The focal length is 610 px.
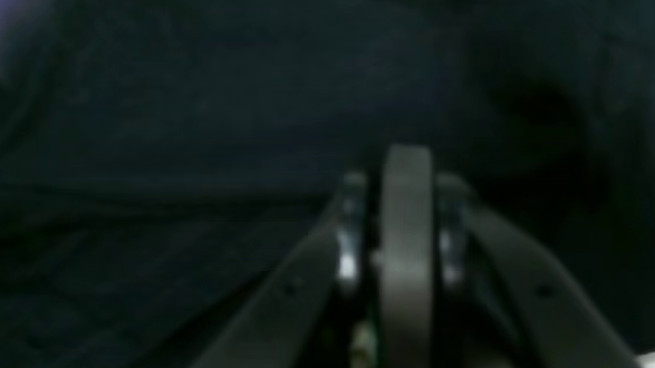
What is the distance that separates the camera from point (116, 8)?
0.218 metres

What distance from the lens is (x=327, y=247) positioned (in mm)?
95

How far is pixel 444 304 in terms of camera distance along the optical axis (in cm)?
9.3

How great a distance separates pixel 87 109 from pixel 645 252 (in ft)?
0.582

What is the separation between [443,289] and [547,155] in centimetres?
8.6

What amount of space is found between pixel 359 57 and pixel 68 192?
0.098 metres

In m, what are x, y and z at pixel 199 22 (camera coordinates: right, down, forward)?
(-0.038, -0.049, 0.203)

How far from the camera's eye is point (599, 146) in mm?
160

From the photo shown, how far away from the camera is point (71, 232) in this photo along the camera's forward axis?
0.205 m

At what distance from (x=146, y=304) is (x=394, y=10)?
117 millimetres

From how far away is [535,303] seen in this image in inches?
3.01

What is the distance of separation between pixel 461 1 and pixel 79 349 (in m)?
0.157

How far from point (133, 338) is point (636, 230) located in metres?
0.152

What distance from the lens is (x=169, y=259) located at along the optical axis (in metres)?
0.195

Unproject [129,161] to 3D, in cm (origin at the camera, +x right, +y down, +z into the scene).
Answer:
(-6.0, -0.6, 20.3)

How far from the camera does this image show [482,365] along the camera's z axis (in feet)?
0.279

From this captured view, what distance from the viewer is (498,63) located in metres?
0.174

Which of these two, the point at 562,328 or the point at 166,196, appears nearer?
the point at 562,328

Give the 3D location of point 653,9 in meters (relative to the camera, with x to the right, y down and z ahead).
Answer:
(0.093, -0.050, 0.169)

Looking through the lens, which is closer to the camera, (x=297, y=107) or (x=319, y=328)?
(x=319, y=328)

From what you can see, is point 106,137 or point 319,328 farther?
point 106,137
